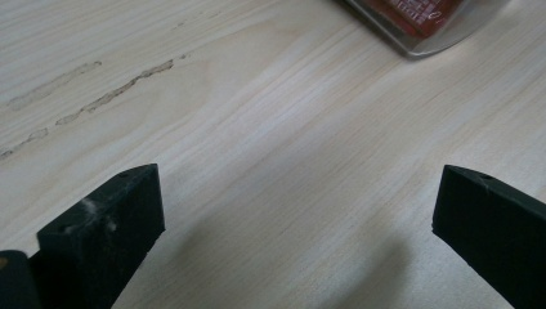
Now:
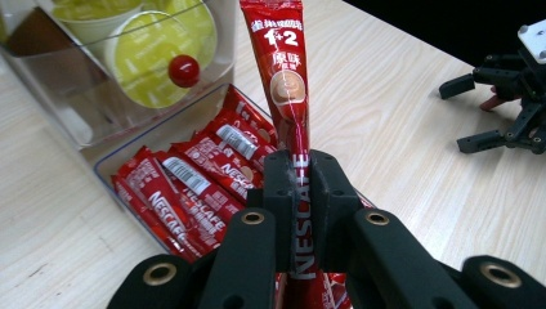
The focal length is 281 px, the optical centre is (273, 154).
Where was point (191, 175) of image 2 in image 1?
out of view
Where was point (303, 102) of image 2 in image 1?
out of view
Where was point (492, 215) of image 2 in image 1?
out of view
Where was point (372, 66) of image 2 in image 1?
out of view
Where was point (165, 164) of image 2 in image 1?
out of view
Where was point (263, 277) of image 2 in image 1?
on the gripper
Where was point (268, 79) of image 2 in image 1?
out of view
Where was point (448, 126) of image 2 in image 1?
out of view
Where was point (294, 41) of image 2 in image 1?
out of view
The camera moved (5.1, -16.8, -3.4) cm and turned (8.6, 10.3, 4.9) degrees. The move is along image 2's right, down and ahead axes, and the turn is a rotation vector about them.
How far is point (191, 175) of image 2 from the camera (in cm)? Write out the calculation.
In image 1: out of view, so can't triangulate
Depth ≈ 19.2 cm
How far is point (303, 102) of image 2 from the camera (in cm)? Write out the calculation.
In image 1: out of view, so can't triangulate
Depth ≈ 9.9 cm
